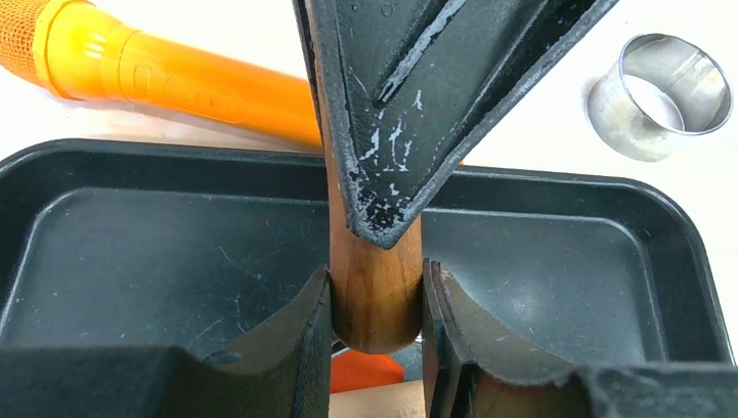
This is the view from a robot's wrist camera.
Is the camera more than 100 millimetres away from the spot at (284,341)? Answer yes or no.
no
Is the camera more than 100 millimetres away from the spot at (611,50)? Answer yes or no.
yes
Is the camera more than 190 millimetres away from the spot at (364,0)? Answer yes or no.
no
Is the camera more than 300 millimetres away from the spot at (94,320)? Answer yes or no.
no
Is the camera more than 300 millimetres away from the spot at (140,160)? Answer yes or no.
no
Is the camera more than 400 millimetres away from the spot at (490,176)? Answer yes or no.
no
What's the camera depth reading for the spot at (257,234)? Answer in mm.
222
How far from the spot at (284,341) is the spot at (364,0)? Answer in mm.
67
